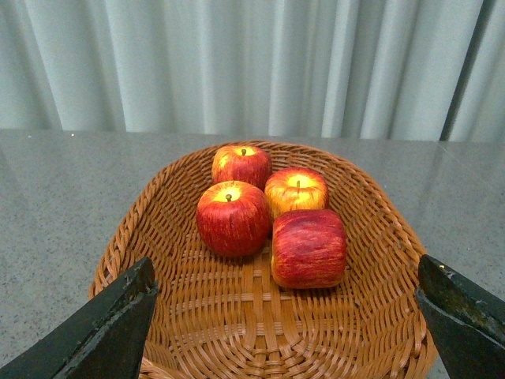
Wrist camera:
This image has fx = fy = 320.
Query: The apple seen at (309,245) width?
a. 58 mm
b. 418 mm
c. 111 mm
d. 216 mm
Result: a
